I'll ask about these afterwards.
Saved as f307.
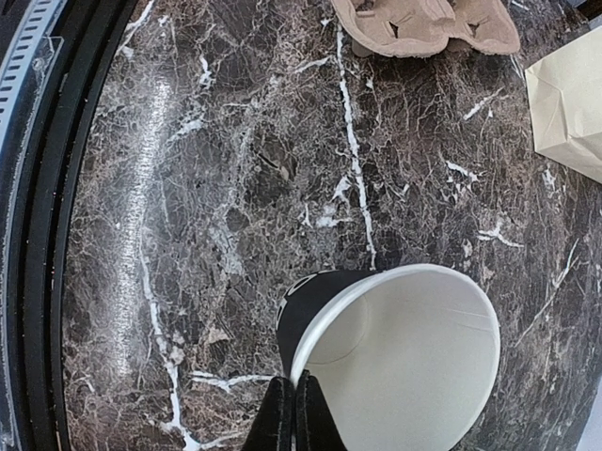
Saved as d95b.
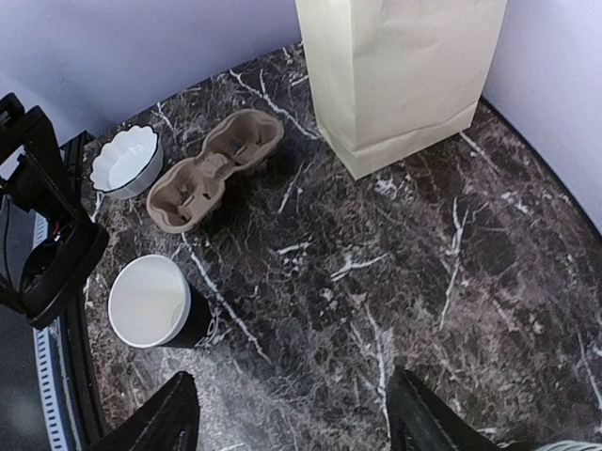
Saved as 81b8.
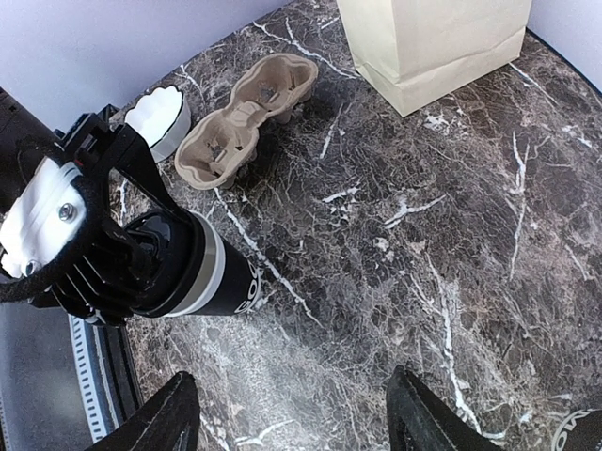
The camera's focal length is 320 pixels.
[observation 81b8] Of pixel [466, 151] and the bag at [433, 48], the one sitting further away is pixel [466, 151].
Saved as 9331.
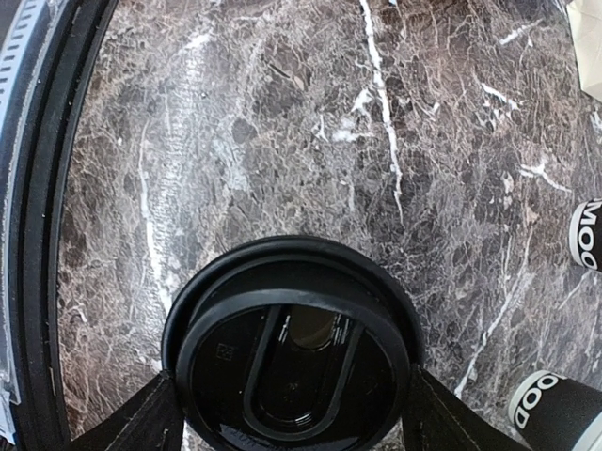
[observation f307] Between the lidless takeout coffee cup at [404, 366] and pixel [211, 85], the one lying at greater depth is pixel [211, 85].
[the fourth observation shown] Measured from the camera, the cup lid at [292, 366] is 88 mm away.
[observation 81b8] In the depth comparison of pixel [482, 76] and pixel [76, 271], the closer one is pixel [76, 271].
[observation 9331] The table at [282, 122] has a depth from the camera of 202 mm.
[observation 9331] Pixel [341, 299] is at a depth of 78 mm.
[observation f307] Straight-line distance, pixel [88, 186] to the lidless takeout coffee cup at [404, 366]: 240 mm.
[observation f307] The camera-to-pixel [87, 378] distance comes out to 200 mm.
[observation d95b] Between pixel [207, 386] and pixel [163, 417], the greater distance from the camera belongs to pixel [207, 386].
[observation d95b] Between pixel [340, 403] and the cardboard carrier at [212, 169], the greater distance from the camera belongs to the cardboard carrier at [212, 169].
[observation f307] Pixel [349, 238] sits 241 mm from the camera.
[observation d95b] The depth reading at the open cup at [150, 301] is 273 mm.
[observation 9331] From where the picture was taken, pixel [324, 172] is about 204 mm away.
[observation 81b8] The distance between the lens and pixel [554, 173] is 264 mm.
